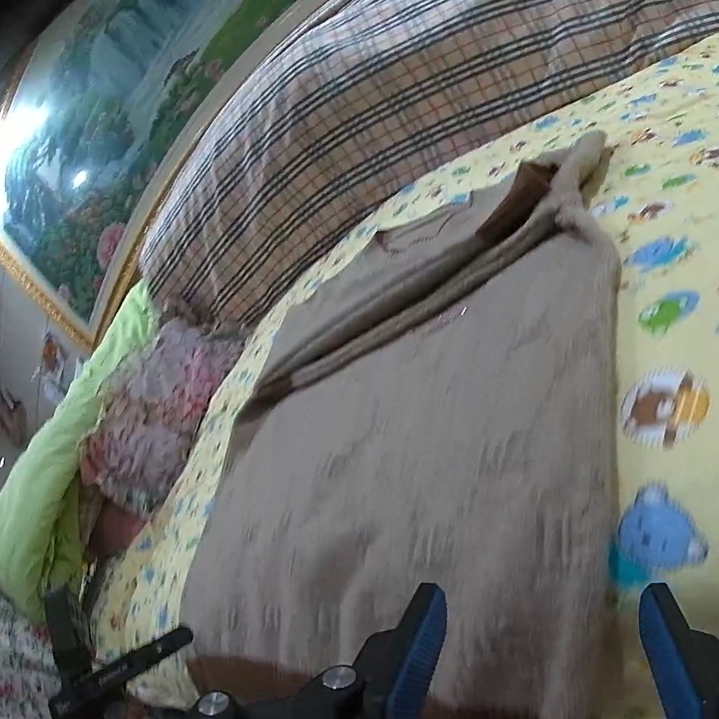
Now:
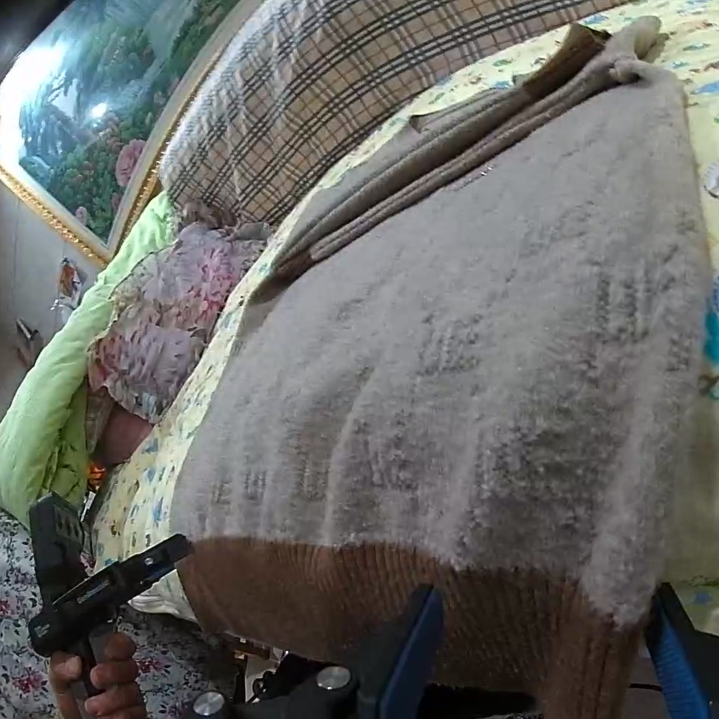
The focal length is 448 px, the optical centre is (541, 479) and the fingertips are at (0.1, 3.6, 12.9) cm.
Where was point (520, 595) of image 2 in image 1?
out of view
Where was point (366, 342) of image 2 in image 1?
[358, 507]
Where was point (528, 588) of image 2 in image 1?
out of view
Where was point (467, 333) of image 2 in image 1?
[445, 537]
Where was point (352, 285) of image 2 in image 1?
[337, 437]
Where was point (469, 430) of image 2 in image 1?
[451, 617]
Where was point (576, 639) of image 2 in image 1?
out of view
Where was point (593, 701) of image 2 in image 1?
out of view
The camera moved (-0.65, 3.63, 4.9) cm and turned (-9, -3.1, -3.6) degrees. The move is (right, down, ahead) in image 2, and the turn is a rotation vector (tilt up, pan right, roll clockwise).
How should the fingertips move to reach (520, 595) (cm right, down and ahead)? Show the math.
Match in image 1: out of view, so can't triangulate
Depth ~ 11.9 cm
Right of the camera = (x - centre x) * depth / focal length = (520 - 541) * 11.9 / 448 = -0.6 cm
Down from the camera = (y - centre y) * depth / focal length = (595 - 479) * 11.9 / 448 = 3.1 cm
From the fingertips = (right, down, depth) - fingertips = (-0.6, 3.1, 11.9) - (0.1, 3.6, 12.9) = (-0.7, -0.5, -1.0) cm
Is that point where the fingertips would close? yes
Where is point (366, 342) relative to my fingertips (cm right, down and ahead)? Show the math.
Match in image 1: (358, 507)
Lens distortion: too large to triangulate
Depth ~ 18.2 cm
Right of the camera ~ -7.8 cm
Down from the camera ~ -6.1 cm
From the fingertips = (right, down, depth) - fingertips = (-7.8, -6.1, 18.2) - (0.1, 3.6, 12.9) = (-7.9, -9.7, 5.3) cm
Is that point where the fingertips would close? no
